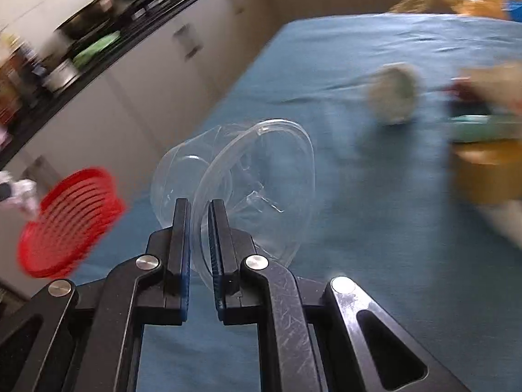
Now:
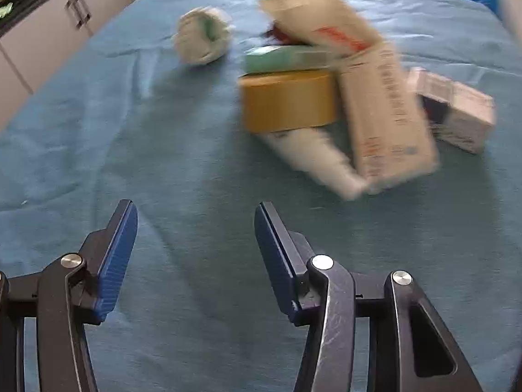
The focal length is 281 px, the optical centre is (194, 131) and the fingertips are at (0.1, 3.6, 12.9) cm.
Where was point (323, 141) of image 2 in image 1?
out of view
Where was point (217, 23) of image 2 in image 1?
[410, 79]
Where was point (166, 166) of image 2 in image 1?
[393, 238]
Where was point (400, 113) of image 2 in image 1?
out of view
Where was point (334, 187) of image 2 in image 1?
out of view
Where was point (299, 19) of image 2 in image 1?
[501, 93]
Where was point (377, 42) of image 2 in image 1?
out of view
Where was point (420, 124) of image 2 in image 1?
out of view
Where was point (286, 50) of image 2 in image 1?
[489, 121]
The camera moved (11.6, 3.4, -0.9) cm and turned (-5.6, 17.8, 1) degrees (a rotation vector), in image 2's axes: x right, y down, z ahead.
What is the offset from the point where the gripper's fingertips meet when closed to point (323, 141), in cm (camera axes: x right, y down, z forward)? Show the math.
Match in image 1: out of view, so can't triangulate
Depth: about 16.2 cm
Right of the camera: about 8.1 cm
Down from the camera: about 0.6 cm
Offset = (right, down, depth) - fingertips = (8.1, 0.6, 16.2) - (0.1, 3.6, 12.9) = (8.0, -3.0, 3.3) cm
Would the fingertips close on that exact spot? no
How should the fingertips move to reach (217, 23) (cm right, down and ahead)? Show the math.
Match in image 1: (410, 79)
Lens distortion: too large to triangulate
Depth: about 27.2 cm
Right of the camera: about 2.4 cm
Down from the camera: about -11.1 cm
Offset = (right, down, depth) - fingertips = (2.4, -11.1, 27.2) - (0.1, 3.6, 12.9) = (2.3, -14.7, 14.3) cm
Would the fingertips close on that exact spot? no
